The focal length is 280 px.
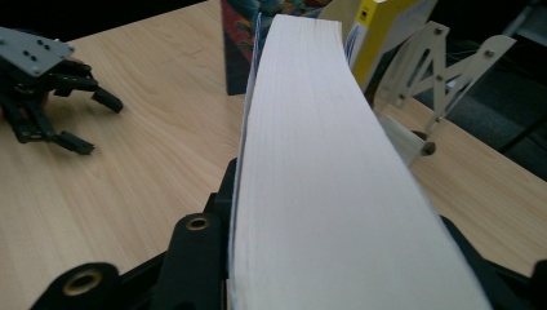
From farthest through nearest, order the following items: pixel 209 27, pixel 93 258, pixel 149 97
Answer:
1. pixel 209 27
2. pixel 149 97
3. pixel 93 258

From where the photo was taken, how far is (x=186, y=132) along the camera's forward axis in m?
0.403

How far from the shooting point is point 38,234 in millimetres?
302

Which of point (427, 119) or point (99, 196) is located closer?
point (99, 196)

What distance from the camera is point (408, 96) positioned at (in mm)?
412

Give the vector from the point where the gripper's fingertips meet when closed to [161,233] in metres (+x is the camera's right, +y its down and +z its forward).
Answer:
(-0.133, 0.079, 0.201)

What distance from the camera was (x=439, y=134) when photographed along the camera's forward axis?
1.433ft

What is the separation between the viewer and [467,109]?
4.800ft

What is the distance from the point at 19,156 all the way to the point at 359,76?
42.7 cm

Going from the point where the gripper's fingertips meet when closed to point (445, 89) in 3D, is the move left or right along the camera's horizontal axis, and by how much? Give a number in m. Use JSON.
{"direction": "right", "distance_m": 0.215}

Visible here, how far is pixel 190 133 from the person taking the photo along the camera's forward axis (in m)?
0.403

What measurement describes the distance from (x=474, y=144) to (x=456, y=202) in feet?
0.412

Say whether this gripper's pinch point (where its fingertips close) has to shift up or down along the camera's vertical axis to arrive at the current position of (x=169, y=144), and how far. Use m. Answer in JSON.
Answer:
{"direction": "up", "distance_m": 0.025}

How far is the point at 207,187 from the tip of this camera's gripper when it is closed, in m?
0.259

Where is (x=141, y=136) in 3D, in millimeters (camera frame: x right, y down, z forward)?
(-185, -28, 393)

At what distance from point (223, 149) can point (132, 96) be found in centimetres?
18.1

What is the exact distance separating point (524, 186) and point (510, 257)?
124mm

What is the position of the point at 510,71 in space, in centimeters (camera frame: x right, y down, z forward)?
(145.2, -51.3, 169.5)

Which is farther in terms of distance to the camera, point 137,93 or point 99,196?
point 137,93

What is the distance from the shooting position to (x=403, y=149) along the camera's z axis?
0.410 metres

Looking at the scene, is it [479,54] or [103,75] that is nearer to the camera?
[479,54]

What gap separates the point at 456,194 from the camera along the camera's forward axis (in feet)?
1.225

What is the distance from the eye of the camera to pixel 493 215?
14.13 inches

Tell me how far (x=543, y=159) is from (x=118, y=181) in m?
1.729

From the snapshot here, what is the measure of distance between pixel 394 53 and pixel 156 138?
32.3cm

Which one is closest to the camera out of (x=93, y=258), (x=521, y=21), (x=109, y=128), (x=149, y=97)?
(x=93, y=258)

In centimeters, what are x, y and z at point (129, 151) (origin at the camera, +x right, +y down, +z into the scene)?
(-19.3, -0.5, 37.7)
